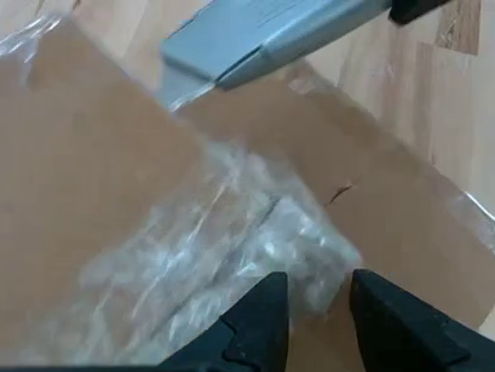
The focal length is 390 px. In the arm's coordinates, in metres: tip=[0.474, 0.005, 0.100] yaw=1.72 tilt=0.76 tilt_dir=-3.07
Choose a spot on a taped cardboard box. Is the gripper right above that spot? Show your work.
Taped cardboard box: at (45, 152)
Going straight down, the gripper lands at: (297, 334)
Gap right in the image: about -0.080 m
Gap up in the image: about 0.036 m
Image right, in the arm's axes = (cos(yaw), sin(yaw)) = (cos(1.72), sin(1.72)) = (-0.149, 0.989)
Image up, in the arm's axes = (-sin(yaw), cos(yaw)) = (-0.989, -0.149)
Move = gap right * image right + gap up * image up = -0.080 * (-0.149, 0.989) + 0.036 * (-0.989, -0.149) = (-0.024, -0.084) m
New position = tip + move = (0.474, 0.005) + (-0.024, -0.084) = (0.450, -0.079) m
Distance to move = sqrt((-0.024)^2 + (-0.084)^2) = 0.087 m
Lined up (within 0.02 m)? 0.087 >= 0.02, so no
